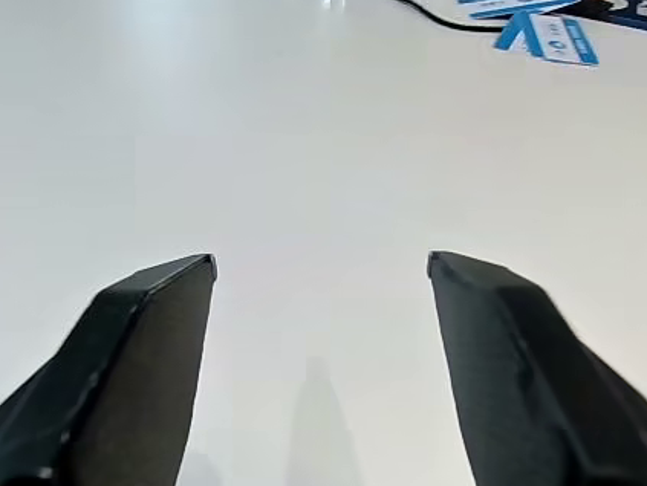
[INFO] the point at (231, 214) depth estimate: 22 centimeters
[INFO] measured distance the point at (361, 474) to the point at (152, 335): 10 centimeters
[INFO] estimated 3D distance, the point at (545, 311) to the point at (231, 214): 18 centimeters
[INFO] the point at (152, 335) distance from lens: 7 centimeters
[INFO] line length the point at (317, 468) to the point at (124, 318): 10 centimeters
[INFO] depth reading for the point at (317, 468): 14 centimeters
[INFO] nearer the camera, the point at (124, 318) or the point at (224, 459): the point at (124, 318)
